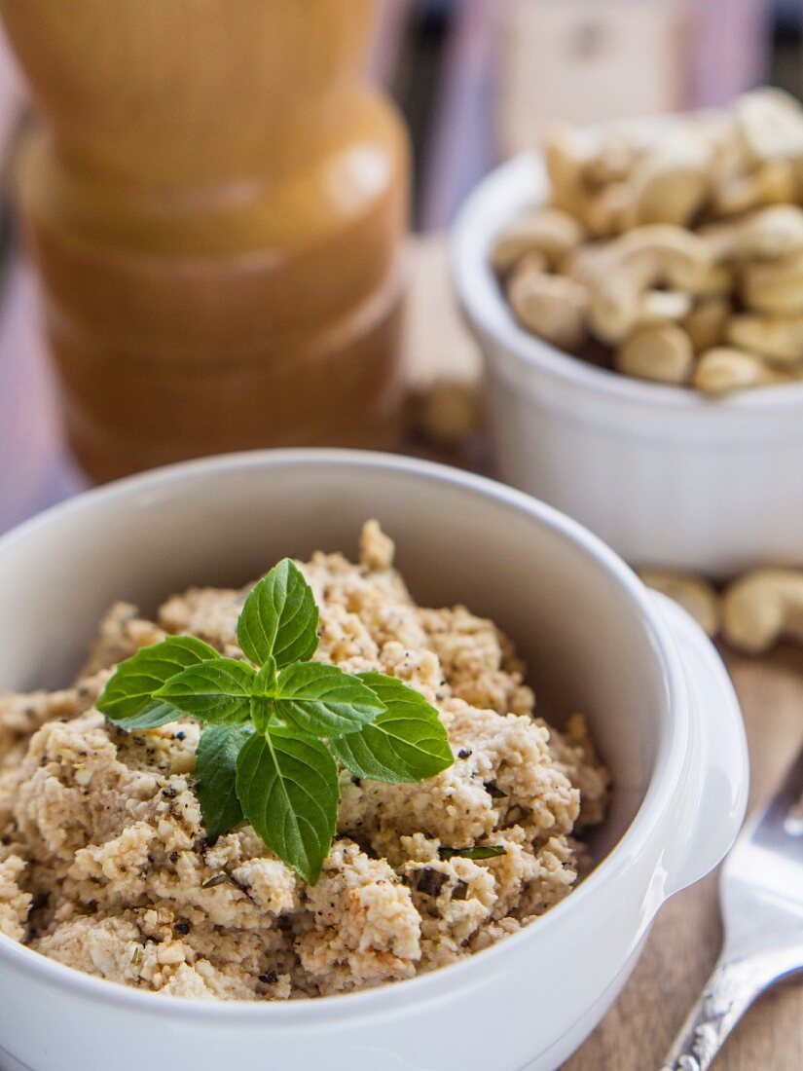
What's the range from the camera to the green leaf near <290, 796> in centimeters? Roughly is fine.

28 cm from the camera.

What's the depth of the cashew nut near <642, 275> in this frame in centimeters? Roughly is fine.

I'd say 37 cm.

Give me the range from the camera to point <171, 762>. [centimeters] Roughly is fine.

The camera is 29 cm from point <171, 762>.

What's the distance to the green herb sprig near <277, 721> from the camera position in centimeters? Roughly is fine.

Approximately 29 cm.

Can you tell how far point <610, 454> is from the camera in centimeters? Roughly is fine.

38 cm, roughly.

